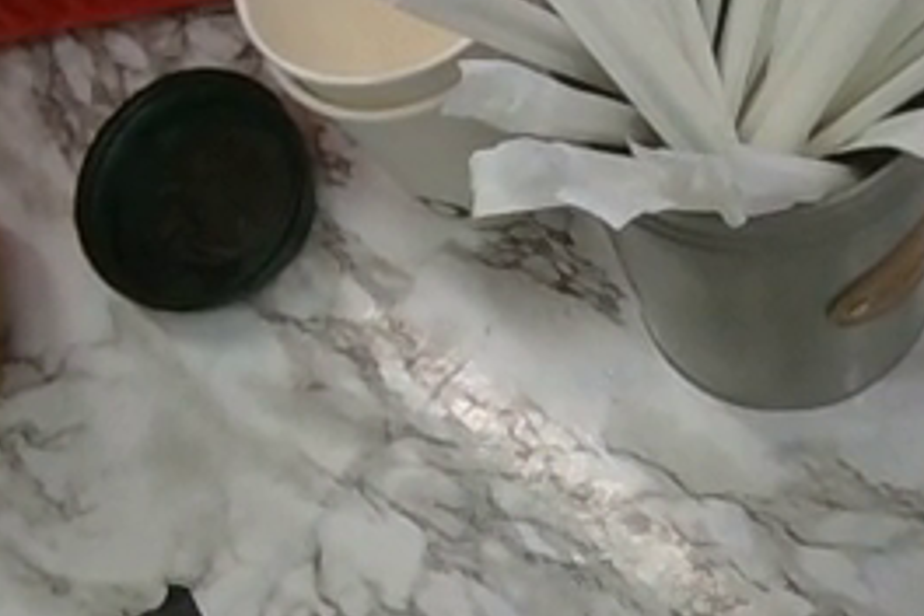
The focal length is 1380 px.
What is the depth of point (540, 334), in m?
0.493
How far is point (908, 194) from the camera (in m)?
0.341
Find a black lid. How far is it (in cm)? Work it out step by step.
Pixel: (194, 208)
Opposite edges: (194, 71), (194, 309)
Span in pixels = 309 - 71 = 238 px
Real span ≈ 9.2 cm
Depth = focal length × real span / span in pixels = 1380 × 9.2 / 238 = 53.3 cm
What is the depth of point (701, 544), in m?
0.465
